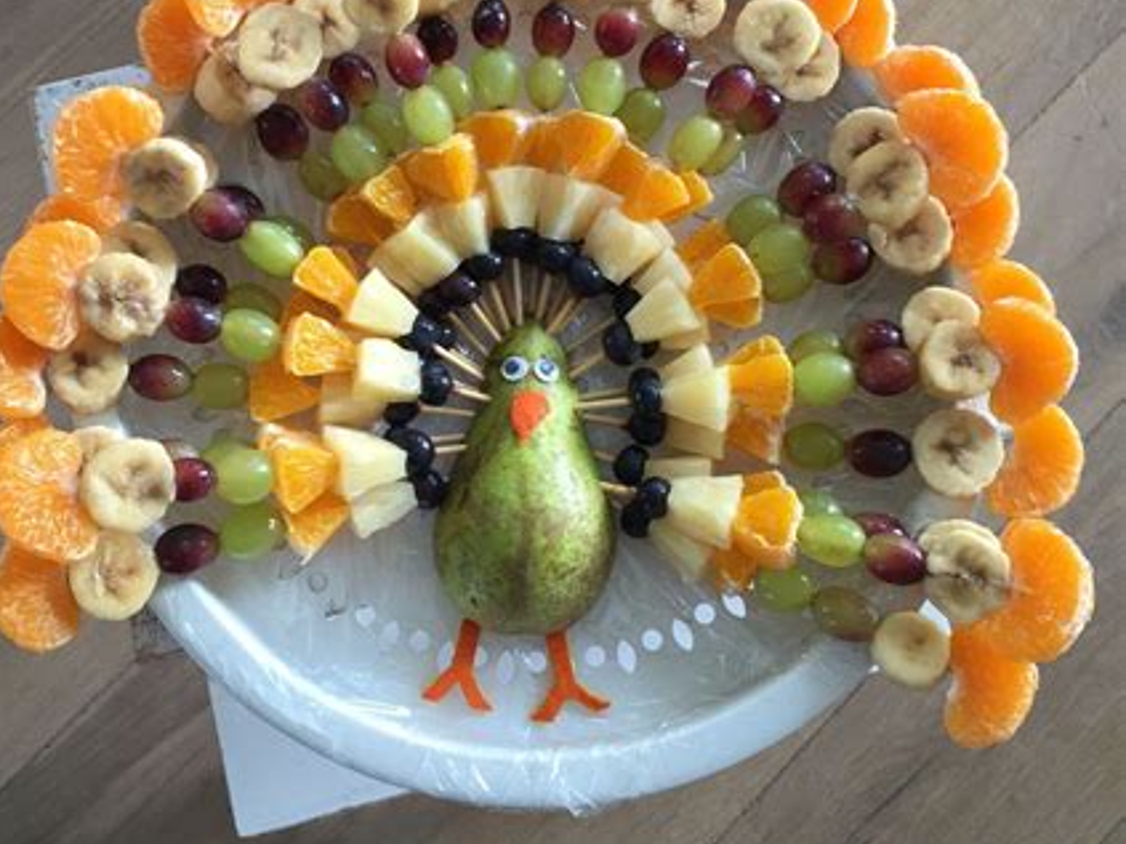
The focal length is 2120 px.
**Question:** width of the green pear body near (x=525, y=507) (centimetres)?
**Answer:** 5.4

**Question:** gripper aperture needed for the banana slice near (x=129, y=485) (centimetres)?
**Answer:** 3.1

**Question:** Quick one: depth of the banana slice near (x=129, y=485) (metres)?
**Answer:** 0.682

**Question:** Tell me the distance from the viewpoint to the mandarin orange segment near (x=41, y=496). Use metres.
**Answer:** 0.674

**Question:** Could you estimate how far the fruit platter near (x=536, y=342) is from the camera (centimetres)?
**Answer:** 71.8

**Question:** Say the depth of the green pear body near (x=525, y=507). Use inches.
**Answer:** 26.8

